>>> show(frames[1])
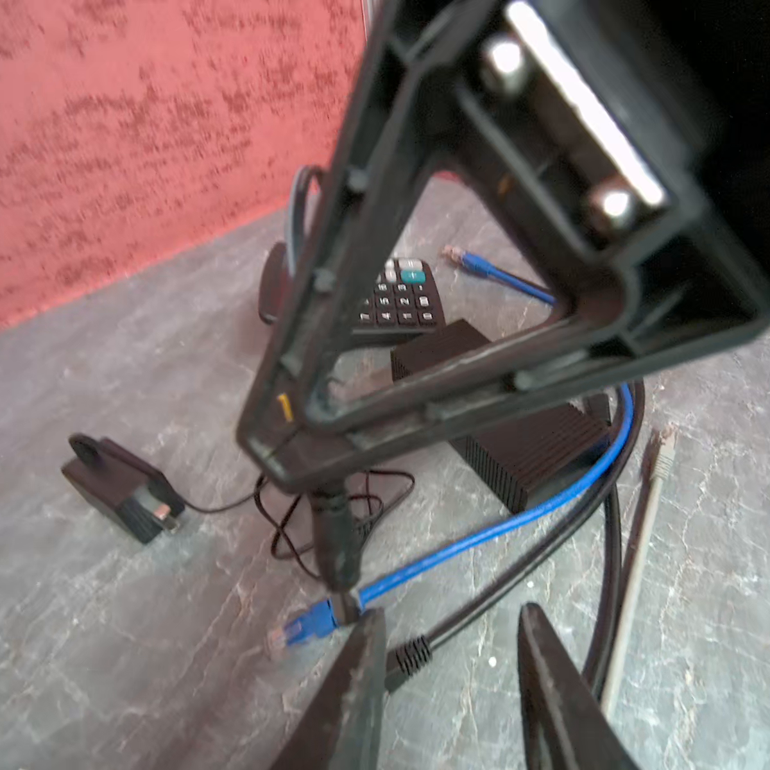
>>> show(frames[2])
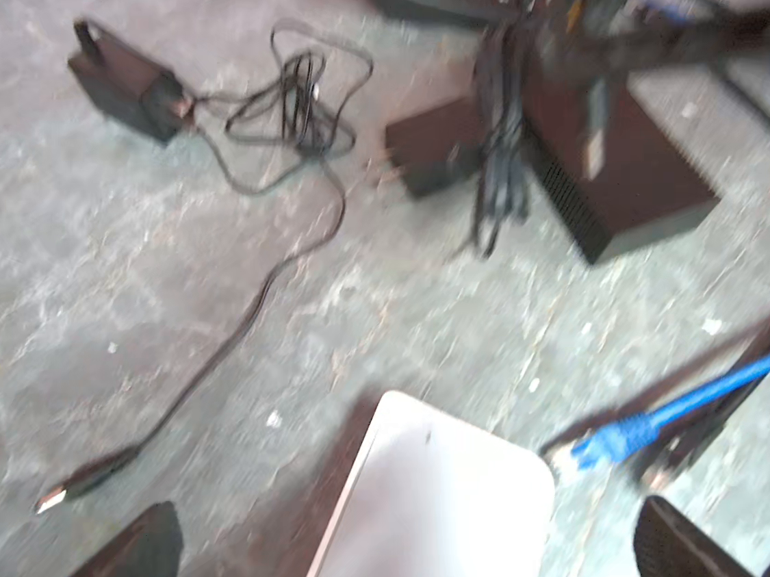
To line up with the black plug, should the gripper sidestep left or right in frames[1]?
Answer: Left.
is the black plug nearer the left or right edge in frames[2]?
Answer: Left.
